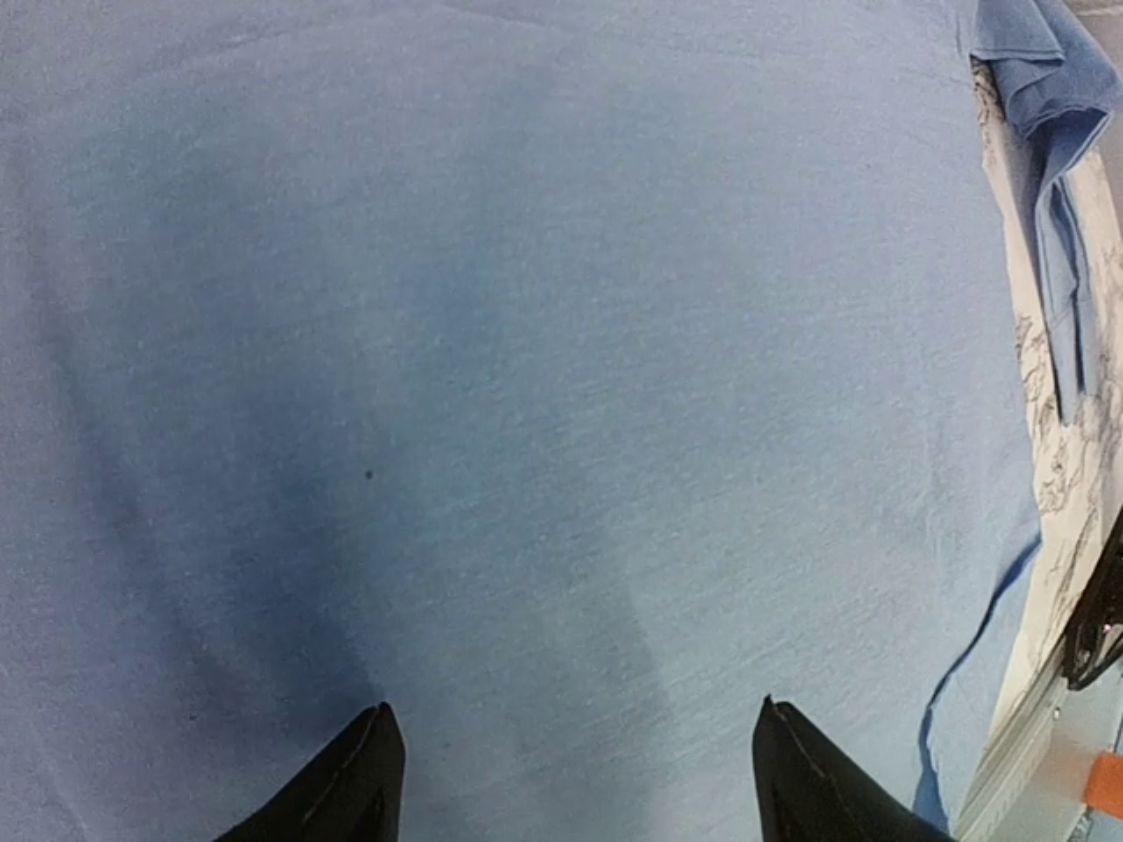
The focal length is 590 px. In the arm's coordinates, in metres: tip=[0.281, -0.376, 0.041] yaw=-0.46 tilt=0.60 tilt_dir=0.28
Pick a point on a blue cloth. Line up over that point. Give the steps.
Blue cloth: at (520, 372)
Where the gripper would land: (521, 681)
Offset right in the picture: about 0.002 m
Offset up in the picture: about 0.064 m
Picture right, in the arm's axes = (cos(yaw), sin(yaw)) = (cos(-0.46), sin(-0.46)) = (0.896, -0.444)
Picture up, in the arm's axes = (-sin(yaw), cos(yaw)) = (0.444, 0.896)
Move = offset right * picture right + offset up * picture up = 0.002 * (0.896, -0.444) + 0.064 * (0.444, 0.896) = (0.030, 0.056) m
Goal = tip + move = (0.281, -0.376) + (0.030, 0.056) = (0.311, -0.320) m
Length of the move = sqrt(0.030^2 + 0.056^2) = 0.064 m
Already lined up (within 0.02 m)? 0.064 >= 0.02, so no
